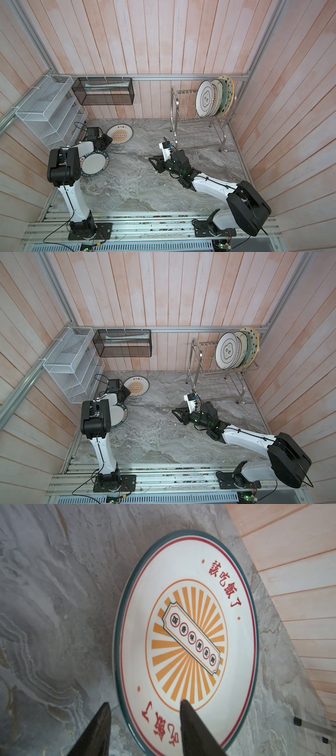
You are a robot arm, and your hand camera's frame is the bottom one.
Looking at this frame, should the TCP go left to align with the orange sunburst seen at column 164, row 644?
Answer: No
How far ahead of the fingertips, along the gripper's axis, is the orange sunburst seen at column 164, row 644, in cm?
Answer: Roughly 5.7 cm ahead of the tips.
